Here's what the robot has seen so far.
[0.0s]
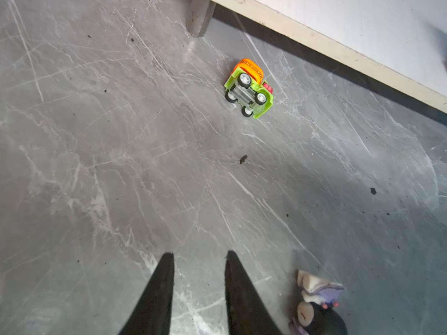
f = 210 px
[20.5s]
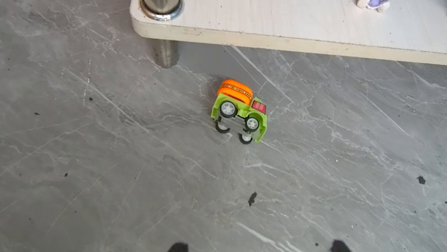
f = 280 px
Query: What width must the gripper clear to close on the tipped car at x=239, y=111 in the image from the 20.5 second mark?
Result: About 4.6 cm.
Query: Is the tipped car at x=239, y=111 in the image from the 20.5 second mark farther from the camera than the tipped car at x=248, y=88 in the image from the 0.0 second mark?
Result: Yes.
